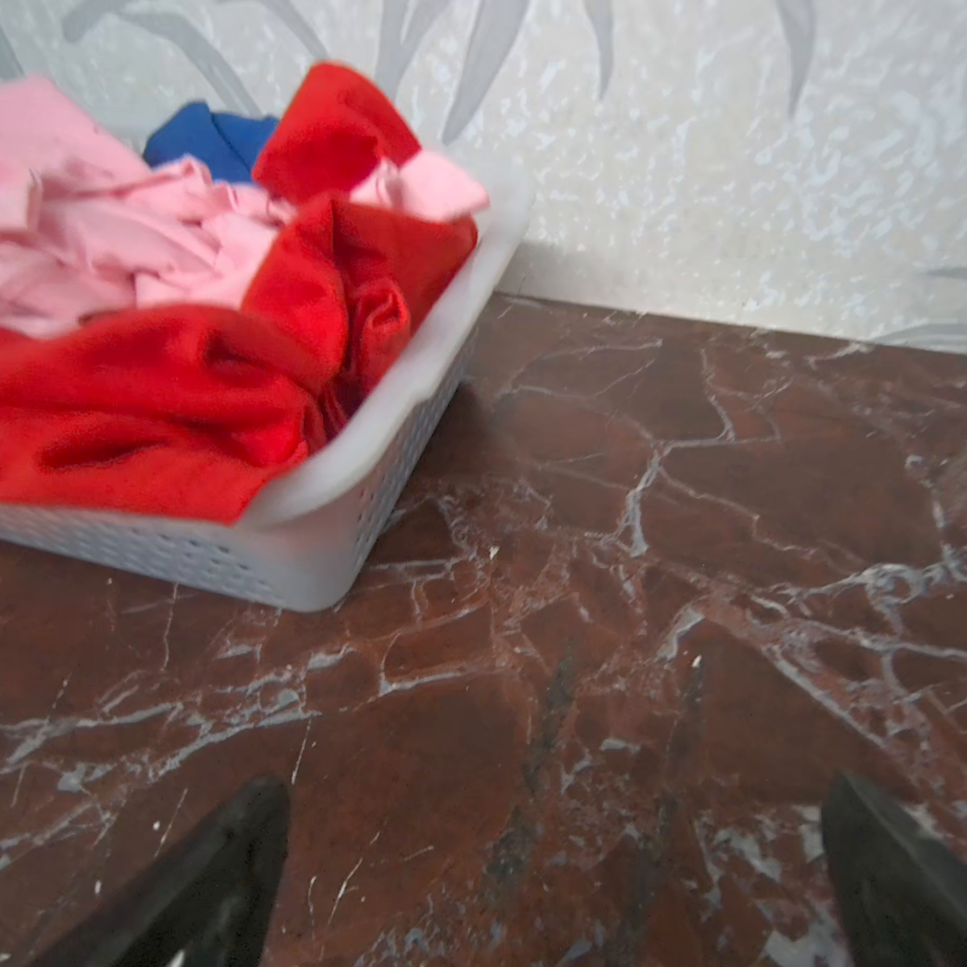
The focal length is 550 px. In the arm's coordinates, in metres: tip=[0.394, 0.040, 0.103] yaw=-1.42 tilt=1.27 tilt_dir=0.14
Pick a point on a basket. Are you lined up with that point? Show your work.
Basket: pixel (288, 558)
Where the gripper would land if lowered vertically: (526, 923)
Error right in the picture ≈ -0.089 m
Error up in the picture ≈ 0.091 m
Picture right, in the arm's axes = (cos(yaw), sin(yaw)) = (cos(-1.42), sin(-1.42)) = (0.150, -0.989)
Picture up, in the arm's axes = (-sin(yaw), cos(yaw)) = (0.989, 0.150)
Move = error right · picture right + error up · picture up = -0.089 · (0.150, -0.989) + 0.091 · (0.989, 0.150) = (0.077, 0.102) m
Goal = tip + move = (0.394, 0.040) + (0.077, 0.102) = (0.471, 0.142) m
Distance to move = √(0.077² + 0.102²) = 0.128 m
Lined up (within 0.02 m)? 0.128 ≥ 0.02, so no
